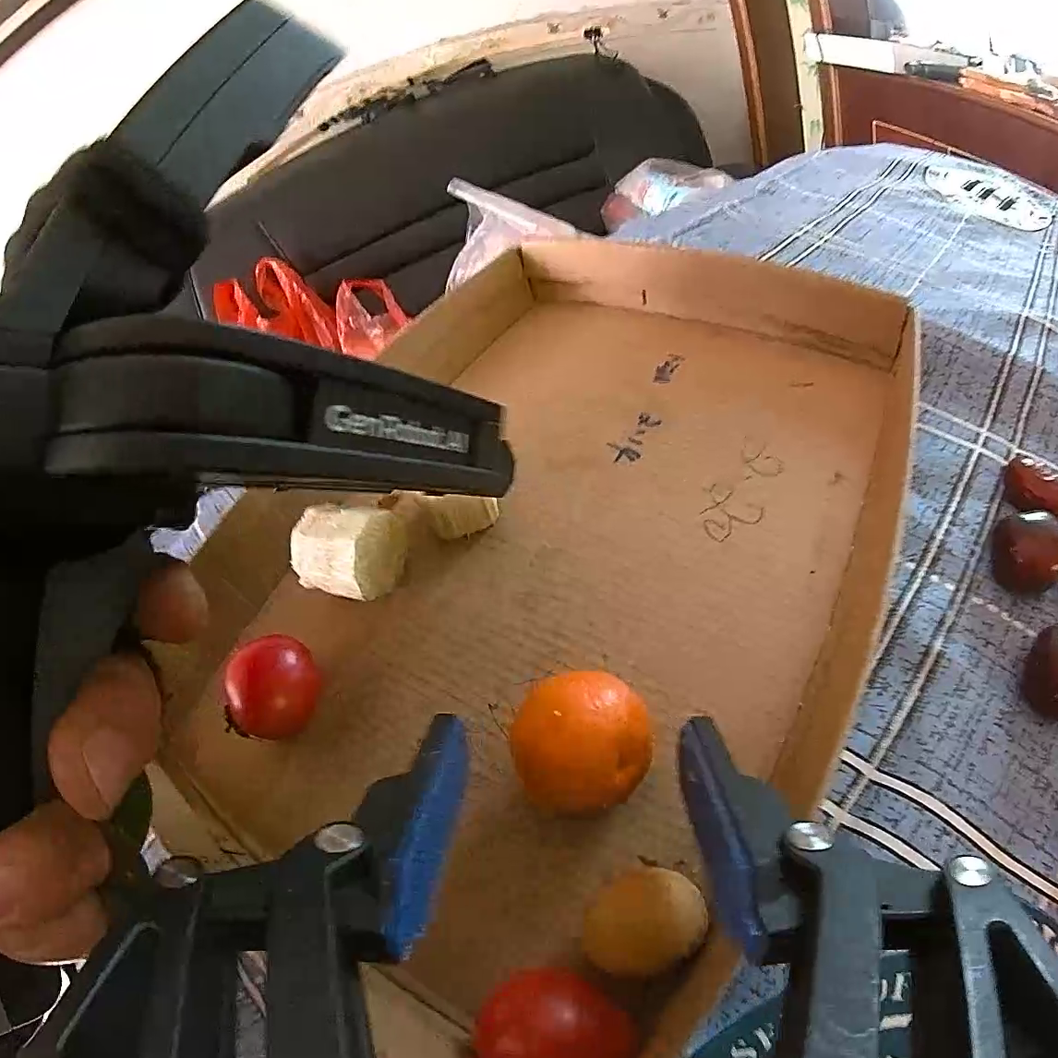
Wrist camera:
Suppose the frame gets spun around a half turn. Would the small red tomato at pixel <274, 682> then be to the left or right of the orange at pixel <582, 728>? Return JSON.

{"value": "right"}

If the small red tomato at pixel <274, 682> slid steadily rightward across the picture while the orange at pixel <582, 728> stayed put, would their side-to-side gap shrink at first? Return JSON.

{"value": "yes"}

